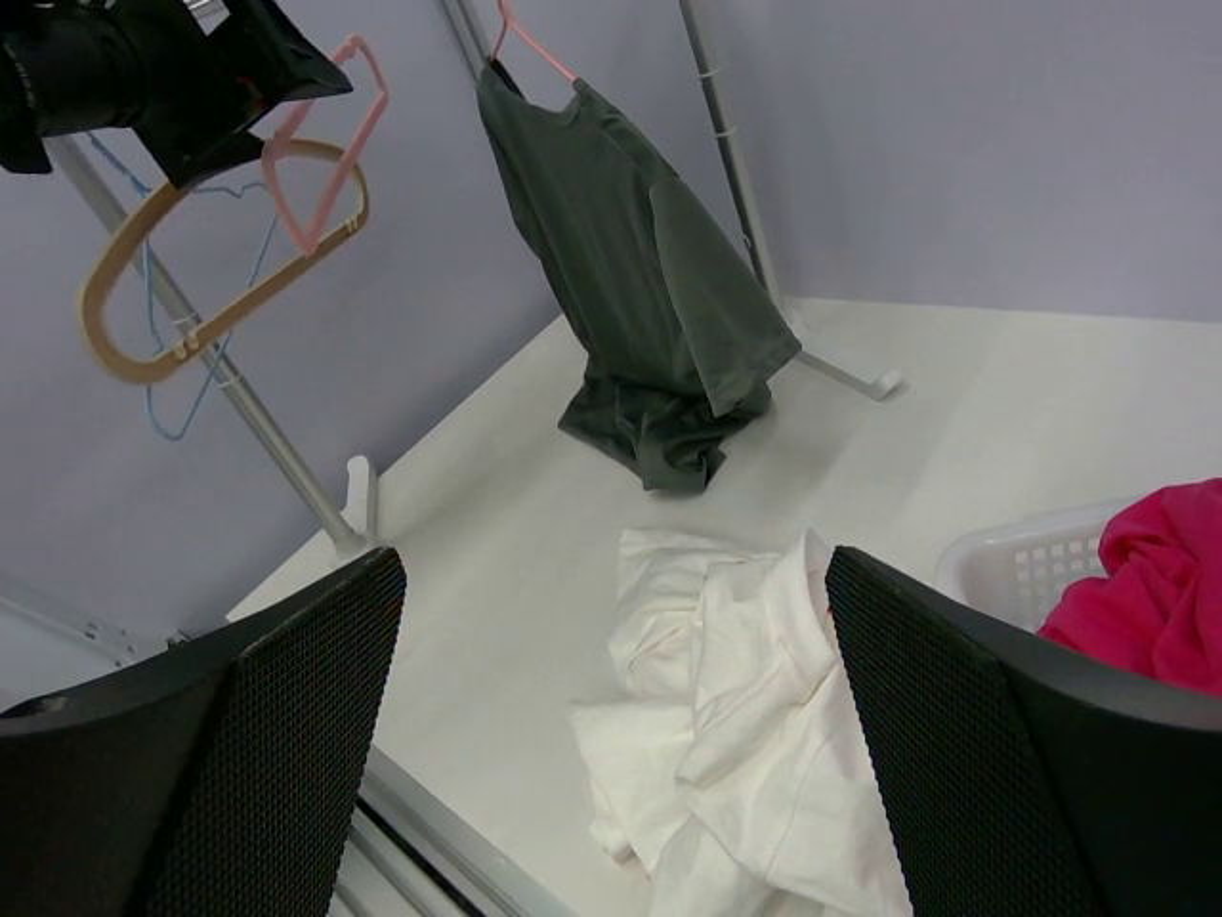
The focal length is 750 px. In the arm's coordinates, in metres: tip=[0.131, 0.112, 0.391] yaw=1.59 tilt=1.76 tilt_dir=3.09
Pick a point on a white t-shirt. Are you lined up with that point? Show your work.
White t-shirt: at (764, 726)
Going straight down, the gripper lands: below the image
Gap right in the image ≈ -0.012 m
Gap up in the image ≈ 0.124 m
Image right, in the arm's axes = (cos(yaw), sin(yaw)) = (cos(1.59), sin(1.59)) = (-0.019, 1.000)
Image up, in the arm's axes = (-sin(yaw), cos(yaw)) = (-1.000, -0.019)
Move = gap right × image right + gap up × image up = -0.012 × (-0.019, 1.000) + 0.124 × (-1.000, -0.019) = (-0.124, -0.014) m
Target = tip + move = (0.131, 0.112) + (-0.124, -0.014) = (0.007, 0.098) m
Length of the move = √((-0.124)² + (-0.014)²) = 0.125 m
Lined up (within 0.02 m)? 0.125 ≥ 0.02, so no
